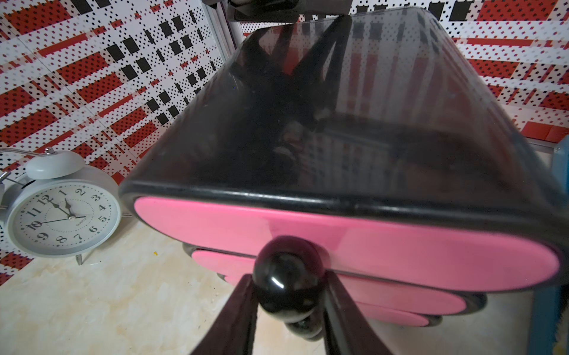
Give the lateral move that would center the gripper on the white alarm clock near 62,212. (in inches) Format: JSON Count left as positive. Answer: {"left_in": 11.6}
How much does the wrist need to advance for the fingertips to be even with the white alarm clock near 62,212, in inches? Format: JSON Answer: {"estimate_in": 5.7}
